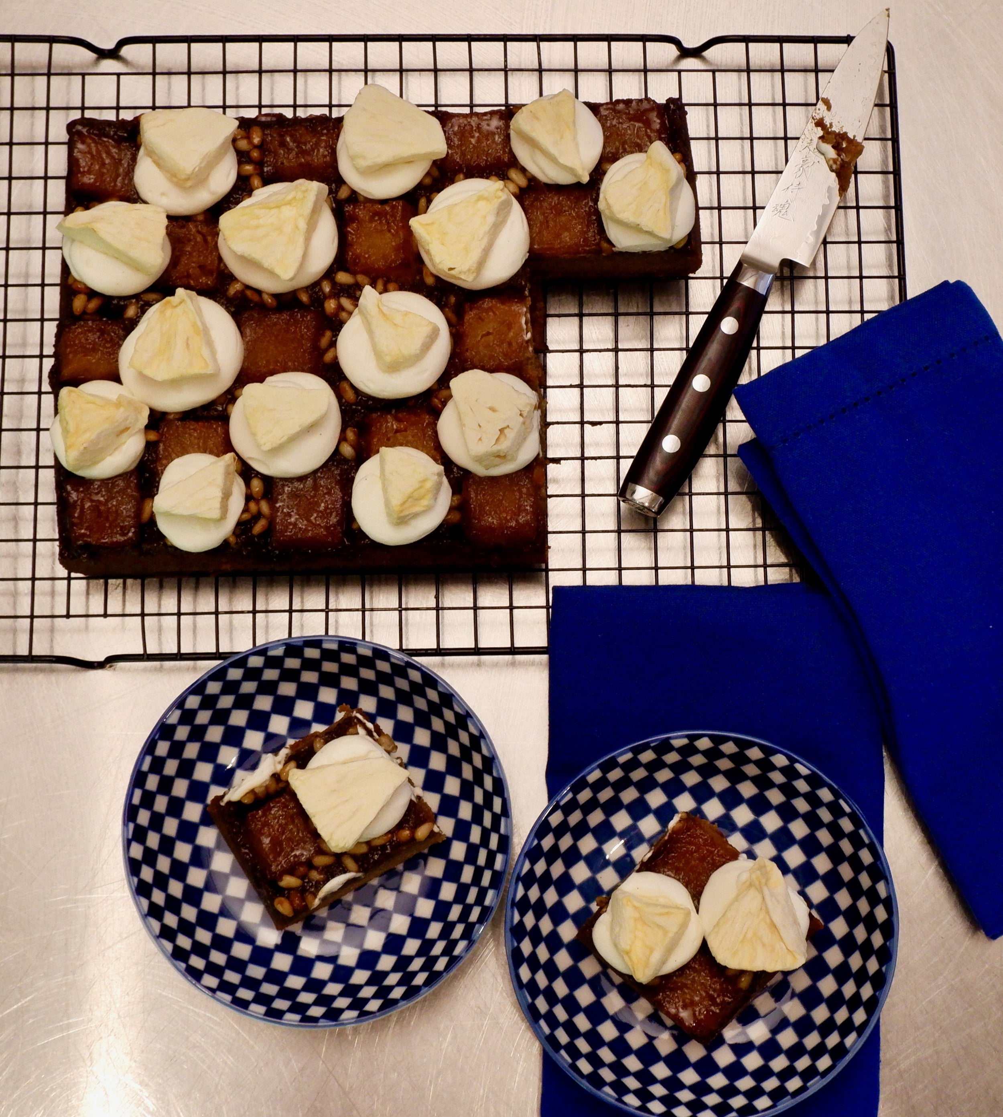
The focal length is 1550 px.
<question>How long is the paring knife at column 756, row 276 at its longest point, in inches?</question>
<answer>Probably 8.9 inches.</answer>
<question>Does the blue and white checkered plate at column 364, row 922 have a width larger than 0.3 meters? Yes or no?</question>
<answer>no</answer>
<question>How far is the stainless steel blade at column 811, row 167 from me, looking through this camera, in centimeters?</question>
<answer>That's 63.3 centimeters.</answer>
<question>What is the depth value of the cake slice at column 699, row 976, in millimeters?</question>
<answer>I'd say 596 millimeters.</answer>
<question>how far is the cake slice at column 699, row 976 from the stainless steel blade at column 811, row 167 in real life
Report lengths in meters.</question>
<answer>0.328 meters or so.</answer>
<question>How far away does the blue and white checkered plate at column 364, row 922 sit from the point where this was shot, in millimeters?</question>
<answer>Its depth is about 632 millimeters.</answer>
